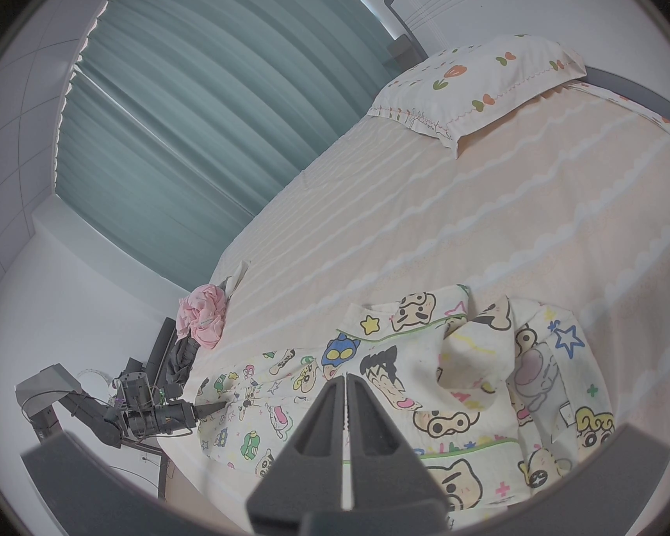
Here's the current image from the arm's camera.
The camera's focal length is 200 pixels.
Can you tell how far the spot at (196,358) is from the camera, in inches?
roughly 26.2 inches
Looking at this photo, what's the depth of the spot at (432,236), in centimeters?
roughly 23.6 centimeters
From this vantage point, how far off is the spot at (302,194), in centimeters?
roughly 79.7 centimeters
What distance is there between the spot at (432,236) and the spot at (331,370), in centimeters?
roughly 19.8 centimeters
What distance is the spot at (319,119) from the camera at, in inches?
roughly 47.2 inches
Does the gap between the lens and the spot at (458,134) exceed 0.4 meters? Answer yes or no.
no
